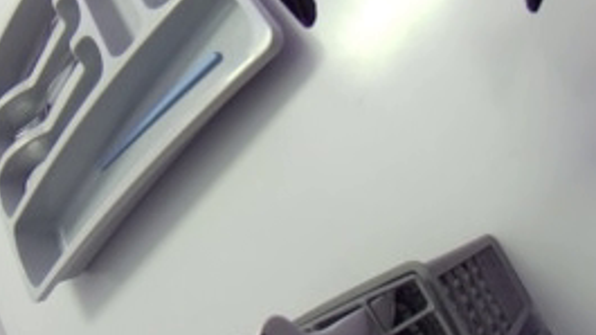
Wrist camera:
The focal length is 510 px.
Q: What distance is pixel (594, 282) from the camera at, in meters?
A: 0.235 meters
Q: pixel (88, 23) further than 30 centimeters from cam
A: yes
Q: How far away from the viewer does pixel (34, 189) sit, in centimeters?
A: 43.9 centimeters
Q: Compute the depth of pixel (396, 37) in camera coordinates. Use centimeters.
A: 29.8 centimeters
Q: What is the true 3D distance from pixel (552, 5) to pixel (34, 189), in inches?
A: 17.6 inches
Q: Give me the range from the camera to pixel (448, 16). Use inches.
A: 11.0 inches
